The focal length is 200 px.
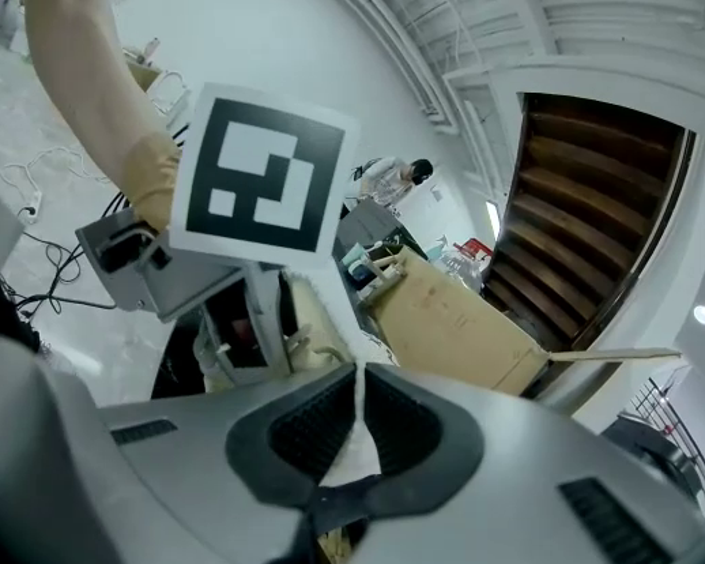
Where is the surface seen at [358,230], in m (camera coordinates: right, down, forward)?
(0.036, -0.303, 1.188)

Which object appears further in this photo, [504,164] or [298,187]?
[504,164]

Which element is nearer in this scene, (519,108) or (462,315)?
(462,315)

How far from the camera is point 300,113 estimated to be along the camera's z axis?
0.244 ft

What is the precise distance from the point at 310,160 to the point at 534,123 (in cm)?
220.8

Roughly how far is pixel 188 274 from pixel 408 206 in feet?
9.912

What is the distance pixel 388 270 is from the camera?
64.2cm

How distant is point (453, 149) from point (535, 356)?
120.83 inches

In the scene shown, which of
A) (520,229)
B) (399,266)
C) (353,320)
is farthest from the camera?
(520,229)

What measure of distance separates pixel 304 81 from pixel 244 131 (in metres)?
2.517

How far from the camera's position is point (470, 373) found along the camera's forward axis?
0.378m

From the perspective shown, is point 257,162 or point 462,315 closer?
point 257,162

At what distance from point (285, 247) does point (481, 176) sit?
313.6 cm

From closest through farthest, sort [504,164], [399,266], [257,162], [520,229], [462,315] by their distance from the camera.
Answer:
1. [257,162]
2. [462,315]
3. [399,266]
4. [520,229]
5. [504,164]

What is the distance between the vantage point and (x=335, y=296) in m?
0.553

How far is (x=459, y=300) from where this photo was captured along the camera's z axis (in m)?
0.460

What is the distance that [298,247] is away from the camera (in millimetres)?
96

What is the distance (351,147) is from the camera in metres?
0.087

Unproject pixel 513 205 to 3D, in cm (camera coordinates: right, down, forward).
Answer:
(156.2, -71.5, 156.6)

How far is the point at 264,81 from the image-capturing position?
142.8 centimetres

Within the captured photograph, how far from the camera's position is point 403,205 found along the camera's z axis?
107.40 inches

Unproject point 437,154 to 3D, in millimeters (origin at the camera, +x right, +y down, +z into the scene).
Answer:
(1169, -1737, 2358)

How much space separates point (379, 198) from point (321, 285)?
4.701 ft
